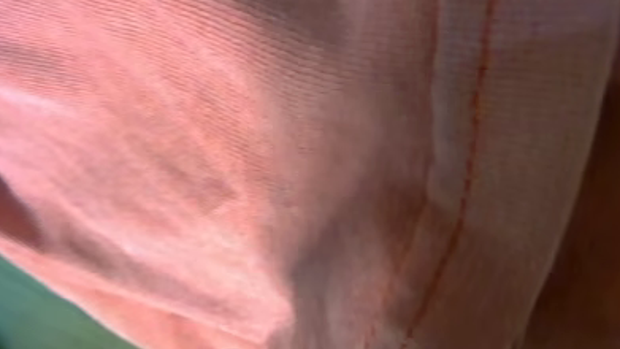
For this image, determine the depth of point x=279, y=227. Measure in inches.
Close to 3.7 inches.
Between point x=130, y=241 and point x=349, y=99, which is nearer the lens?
It looks like point x=349, y=99 is nearer.
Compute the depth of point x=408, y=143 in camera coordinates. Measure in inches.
It's about 2.8 inches away.
